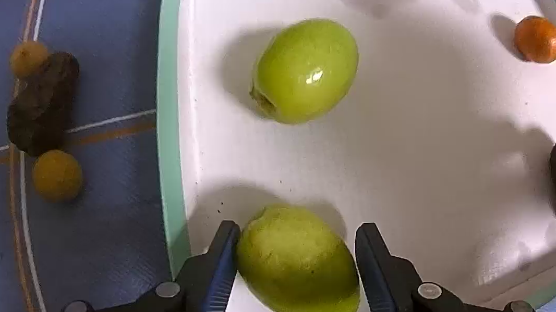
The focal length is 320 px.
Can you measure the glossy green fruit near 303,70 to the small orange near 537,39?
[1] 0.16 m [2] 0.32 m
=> 1
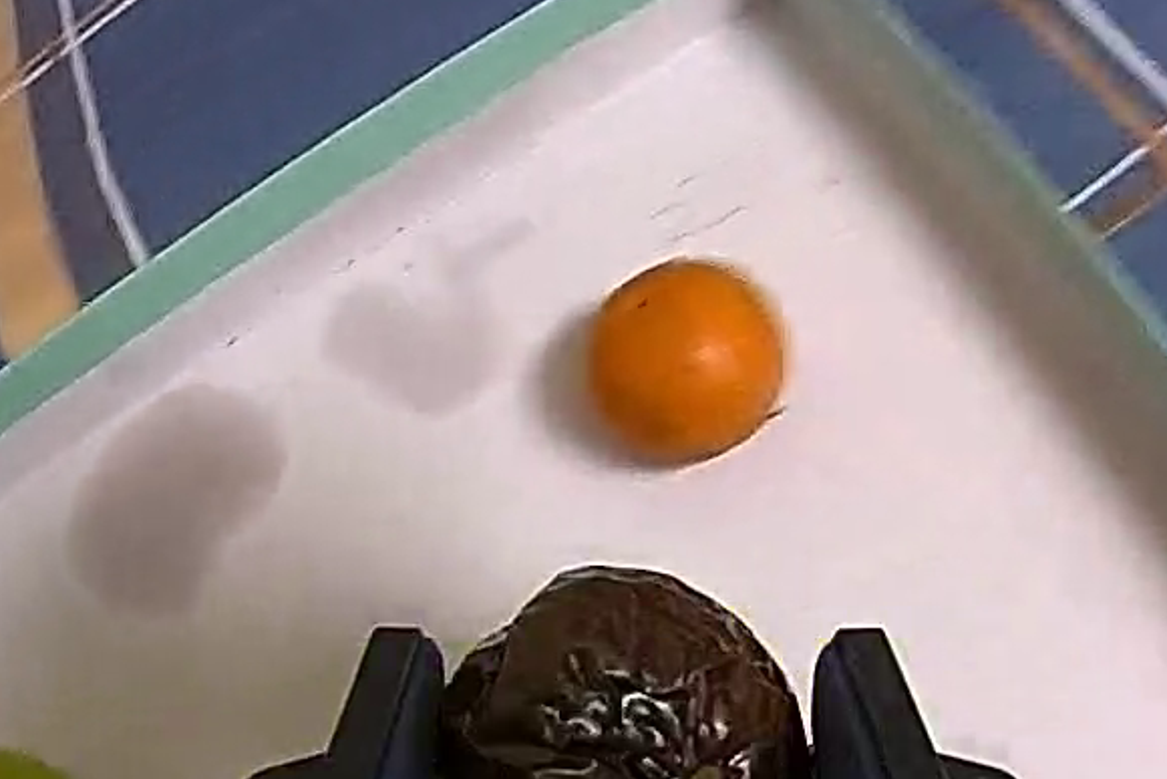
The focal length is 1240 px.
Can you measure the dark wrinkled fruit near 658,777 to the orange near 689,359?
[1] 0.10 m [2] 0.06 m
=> 1
